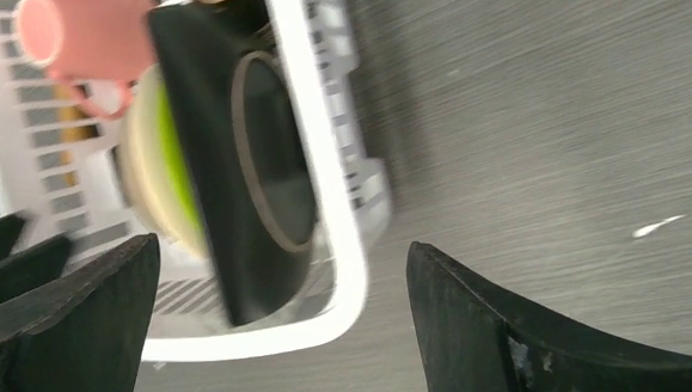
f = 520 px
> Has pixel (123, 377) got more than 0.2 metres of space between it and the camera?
no
